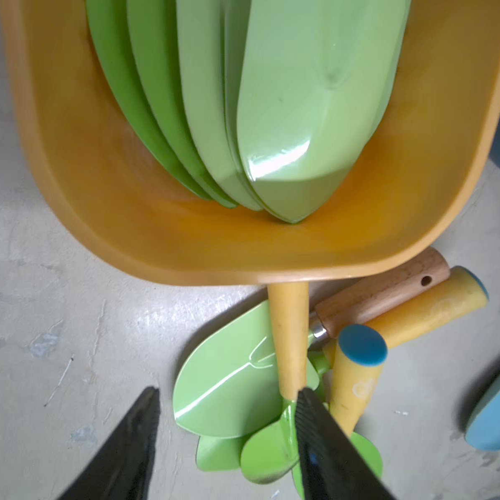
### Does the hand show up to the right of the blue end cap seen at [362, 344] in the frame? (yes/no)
no

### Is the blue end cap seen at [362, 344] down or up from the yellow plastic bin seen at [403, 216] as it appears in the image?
down

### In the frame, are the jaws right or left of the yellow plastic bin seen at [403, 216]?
left

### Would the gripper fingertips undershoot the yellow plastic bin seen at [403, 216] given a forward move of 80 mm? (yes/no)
no

